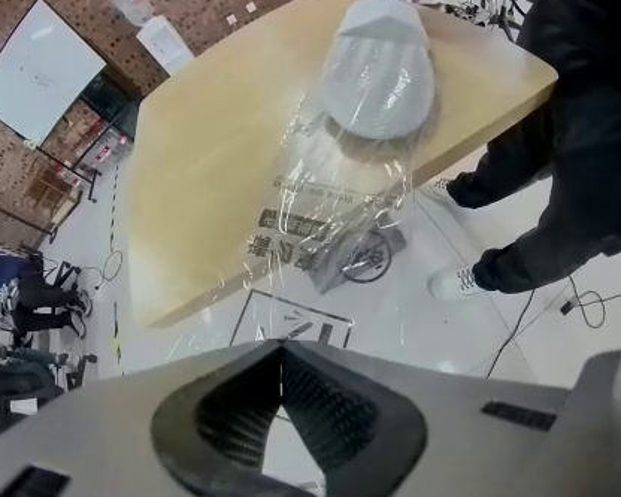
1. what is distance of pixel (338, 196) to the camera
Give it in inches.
Approx. 7.5 in
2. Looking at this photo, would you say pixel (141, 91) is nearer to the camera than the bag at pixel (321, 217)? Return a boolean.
False
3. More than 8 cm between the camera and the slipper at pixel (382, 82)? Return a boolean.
True
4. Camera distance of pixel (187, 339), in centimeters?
Approx. 103.1 cm
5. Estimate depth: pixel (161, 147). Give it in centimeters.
Approx. 29.9 cm
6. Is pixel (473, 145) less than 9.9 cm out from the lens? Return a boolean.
False
